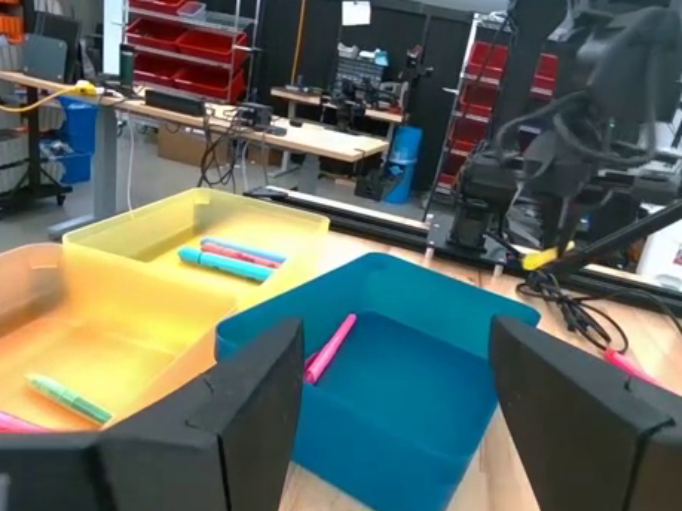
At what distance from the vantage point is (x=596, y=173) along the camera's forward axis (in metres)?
0.391

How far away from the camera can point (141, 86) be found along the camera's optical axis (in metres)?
2.489

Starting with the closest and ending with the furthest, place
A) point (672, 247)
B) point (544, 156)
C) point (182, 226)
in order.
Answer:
point (544, 156), point (182, 226), point (672, 247)

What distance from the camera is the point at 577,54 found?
376mm

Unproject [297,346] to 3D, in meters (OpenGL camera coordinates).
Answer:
(-0.008, -0.018, -0.094)

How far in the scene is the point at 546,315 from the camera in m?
0.614

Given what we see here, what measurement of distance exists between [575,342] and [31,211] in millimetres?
3189

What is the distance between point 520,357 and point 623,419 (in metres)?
0.029

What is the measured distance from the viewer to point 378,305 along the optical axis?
1.761 feet

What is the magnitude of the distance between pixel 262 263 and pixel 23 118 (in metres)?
2.830

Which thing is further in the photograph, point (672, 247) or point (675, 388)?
point (672, 247)

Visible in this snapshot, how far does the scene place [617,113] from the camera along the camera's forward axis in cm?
35.2

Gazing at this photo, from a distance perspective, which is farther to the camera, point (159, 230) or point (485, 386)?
point (159, 230)

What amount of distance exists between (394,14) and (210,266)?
4788mm

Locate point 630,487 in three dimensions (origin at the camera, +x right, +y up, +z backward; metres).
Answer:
(0.037, -0.030, -0.060)

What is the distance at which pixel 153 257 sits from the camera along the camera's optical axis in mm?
561

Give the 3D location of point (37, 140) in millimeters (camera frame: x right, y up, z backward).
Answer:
(-1759, 669, -2835)

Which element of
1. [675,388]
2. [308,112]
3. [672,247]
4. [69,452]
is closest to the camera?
[69,452]

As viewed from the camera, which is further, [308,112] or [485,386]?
[308,112]

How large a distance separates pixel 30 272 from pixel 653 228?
0.748 m

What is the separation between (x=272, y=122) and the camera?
2.371m

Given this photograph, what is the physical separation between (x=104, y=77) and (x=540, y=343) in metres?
2.893

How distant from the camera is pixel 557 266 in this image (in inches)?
28.15
